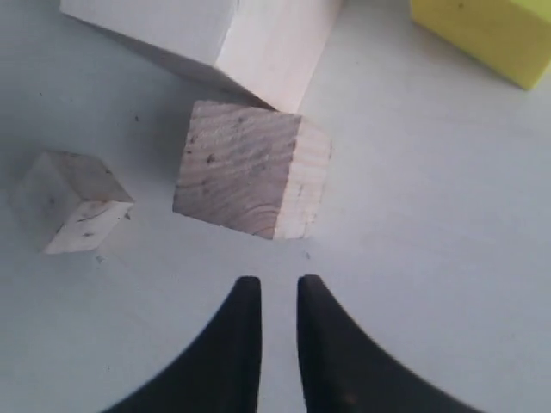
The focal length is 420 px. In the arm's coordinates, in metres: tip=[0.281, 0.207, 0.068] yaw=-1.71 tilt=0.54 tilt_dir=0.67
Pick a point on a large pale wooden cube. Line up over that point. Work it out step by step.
Large pale wooden cube: at (256, 46)
Going straight down, the gripper lands at: (346, 262)
Error right in the picture ≈ -0.023 m
Error up in the picture ≈ 0.086 m
Picture right, in the arm's axes = (cos(yaw), sin(yaw)) = (cos(-1.71), sin(-1.71)) = (-0.139, -0.990)
Picture up, in the arm's axes = (-sin(yaw), cos(yaw)) = (0.990, -0.139)
Move = error right · picture right + error up · picture up = -0.023 · (-0.139, -0.990) + 0.086 · (0.990, -0.139) = (0.088, 0.011) m
New position = tip + move = (0.281, 0.207) + (0.088, 0.011) = (0.369, 0.218) m
Distance to move = √(0.088² + 0.011²) = 0.089 m
Already lined up (within 0.02 m)? 0.089 ≥ 0.02, so no
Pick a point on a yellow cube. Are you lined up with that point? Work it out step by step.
Yellow cube: at (505, 33)
Going straight down, the gripper lands at: (346, 262)
Error right in the picture ≈ 0.059 m
Error up in the picture ≈ 0.088 m
Picture right, in the arm's axes = (cos(yaw), sin(yaw)) = (cos(-1.71), sin(-1.71)) = (-0.139, -0.990)
Picture up, in the arm's axes = (-sin(yaw), cos(yaw)) = (0.990, -0.139)
Move = error right · picture right + error up · picture up = 0.059 · (-0.139, -0.990) + 0.088 · (0.990, -0.139) = (0.079, -0.071) m
New position = tip + move = (0.281, 0.207) + (0.079, -0.071) = (0.360, 0.136) m
Distance to move = √(0.079² + (-0.071)²) = 0.106 m
Lined up (within 0.02 m)? 0.106 ≥ 0.02, so no
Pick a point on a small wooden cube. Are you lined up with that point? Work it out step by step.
Small wooden cube: at (70, 201)
Going straight down, the gripper lands at: (346, 262)
Error right in the picture ≈ -0.133 m
Error up in the picture ≈ 0.025 m
Picture right, in the arm's axes = (cos(yaw), sin(yaw)) = (cos(-1.71), sin(-1.71)) = (-0.139, -0.990)
Picture up, in the arm's axes = (-sin(yaw), cos(yaw)) = (0.990, -0.139)
Move = error right · picture right + error up · picture up = -0.133 · (-0.139, -0.990) + 0.025 · (0.990, -0.139) = (0.043, 0.128) m
New position = tip + move = (0.281, 0.207) + (0.043, 0.128) = (0.324, 0.335) m
Distance to move = √(0.043² + 0.128²) = 0.135 m
Lined up (within 0.02 m)? 0.135 ≥ 0.02, so no
